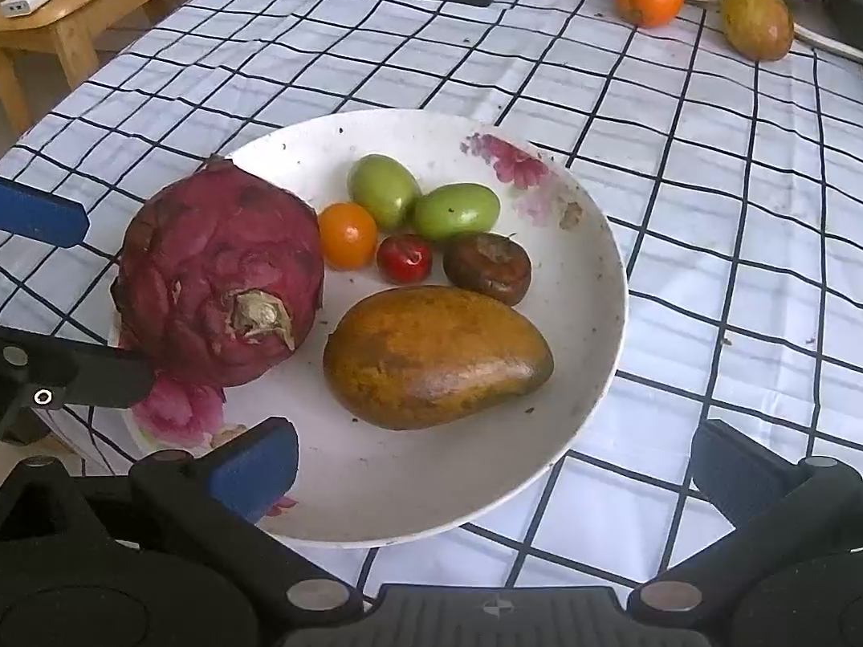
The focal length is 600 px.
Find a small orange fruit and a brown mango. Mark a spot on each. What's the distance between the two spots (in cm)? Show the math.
Small orange fruit: at (346, 234), depth ≈ 24.0 cm
Brown mango: at (437, 359), depth ≈ 18.9 cm
Difference across the image ≈ 6.1 cm
Depth difference = 24.0 - 18.9 = 5.1 cm
Distance = √(difference across the image² + depth difference²) = √(6.1² + 5.1²) = 8.0 cm
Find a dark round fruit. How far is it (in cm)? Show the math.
Position in the image: (489, 268)
Edge pixels: (442, 247), (531, 280)
Size in the image = √((531 - 442)² + (280 - 247)²) = 95 px
Real size ≈ 3.8 cm
Distance = focal length × real size / size in the image = 600 × 3.8 / 95 = 24.0 cm
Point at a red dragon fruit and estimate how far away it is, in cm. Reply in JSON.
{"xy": [224, 274], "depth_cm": 17.5}
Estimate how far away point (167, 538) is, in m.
0.068
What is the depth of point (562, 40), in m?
0.390
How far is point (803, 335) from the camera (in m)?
0.244
